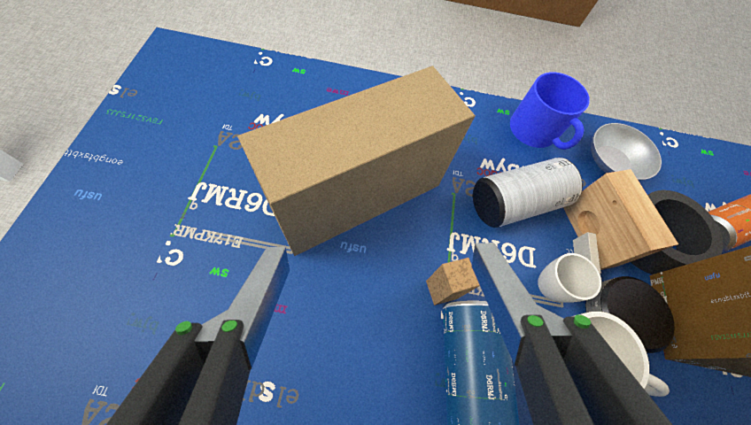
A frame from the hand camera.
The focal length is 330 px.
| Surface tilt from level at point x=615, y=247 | 90 deg |
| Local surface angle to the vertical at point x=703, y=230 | 0 deg |
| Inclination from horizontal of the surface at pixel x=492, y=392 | 1 deg |
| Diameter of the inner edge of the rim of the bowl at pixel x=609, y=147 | 9.7 centimetres |
